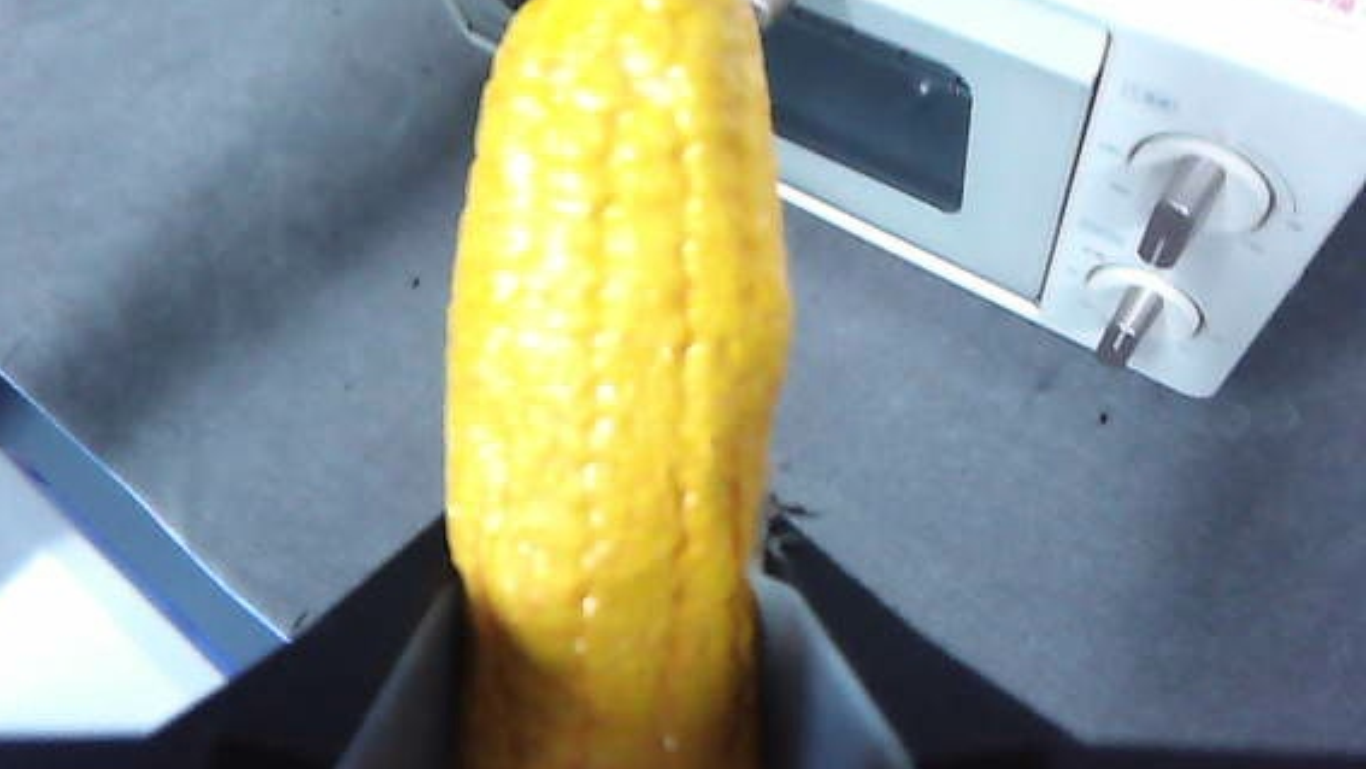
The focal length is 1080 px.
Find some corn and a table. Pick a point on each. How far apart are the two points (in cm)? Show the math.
Corn: at (608, 280), depth ≈ 9.8 cm
Table: at (304, 230), depth ≈ 53.4 cm
Offset across the image ≈ 15.7 cm
Depth offset = 53.4 − 9.8 = 43.6 cm
Straight-line distance = √(offset across the image² + depth offset²) = √(15.7² + 43.6²) = 46.3 cm
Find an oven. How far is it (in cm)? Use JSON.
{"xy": [1029, 66], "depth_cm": 28.7}
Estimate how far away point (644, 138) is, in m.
0.100
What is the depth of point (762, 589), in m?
0.112
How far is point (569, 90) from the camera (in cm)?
10.1
